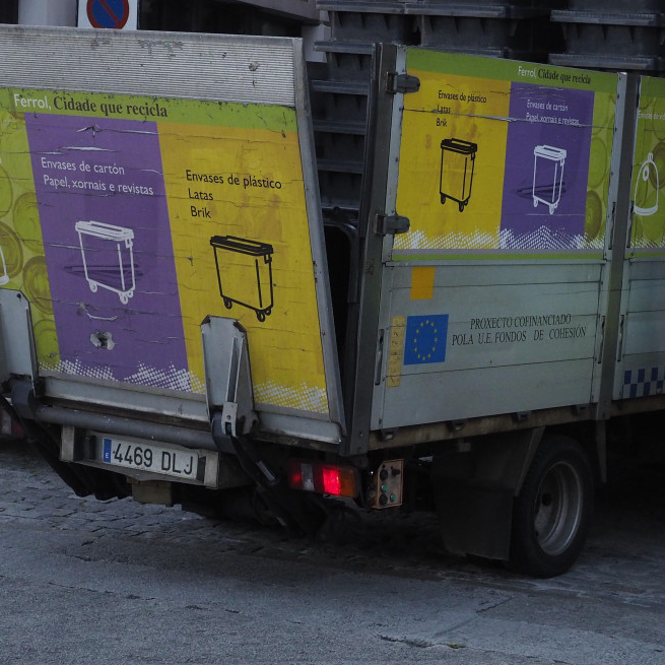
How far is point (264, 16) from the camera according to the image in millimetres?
17398

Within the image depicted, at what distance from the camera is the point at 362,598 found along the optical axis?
274 inches

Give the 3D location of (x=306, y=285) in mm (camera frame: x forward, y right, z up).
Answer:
(6229, -106, 188)

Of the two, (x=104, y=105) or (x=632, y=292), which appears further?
(x=632, y=292)

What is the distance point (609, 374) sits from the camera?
7800 mm

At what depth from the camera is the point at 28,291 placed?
7.15 meters

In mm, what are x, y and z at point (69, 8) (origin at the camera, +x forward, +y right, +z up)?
(14563, -2485, 3059)

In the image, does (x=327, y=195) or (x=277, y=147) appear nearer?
(x=277, y=147)

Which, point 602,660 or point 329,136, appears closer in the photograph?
point 602,660

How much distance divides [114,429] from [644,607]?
2.53 meters

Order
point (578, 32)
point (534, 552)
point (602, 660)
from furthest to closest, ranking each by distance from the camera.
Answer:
point (578, 32) > point (534, 552) > point (602, 660)

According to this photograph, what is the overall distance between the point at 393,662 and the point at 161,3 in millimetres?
11299

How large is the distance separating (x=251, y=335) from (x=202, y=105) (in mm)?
978

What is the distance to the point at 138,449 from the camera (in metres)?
7.00

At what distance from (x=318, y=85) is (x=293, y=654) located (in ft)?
10.8

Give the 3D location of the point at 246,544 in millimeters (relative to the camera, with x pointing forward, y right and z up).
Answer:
(8039, -444, -1090)

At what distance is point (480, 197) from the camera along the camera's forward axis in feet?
22.1

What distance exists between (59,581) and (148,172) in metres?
1.92

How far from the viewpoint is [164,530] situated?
8360mm

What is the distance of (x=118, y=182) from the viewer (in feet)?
21.8

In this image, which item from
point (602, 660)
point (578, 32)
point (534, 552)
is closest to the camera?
point (602, 660)

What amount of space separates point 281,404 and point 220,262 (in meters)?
0.64

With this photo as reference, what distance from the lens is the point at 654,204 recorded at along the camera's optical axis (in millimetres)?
7997
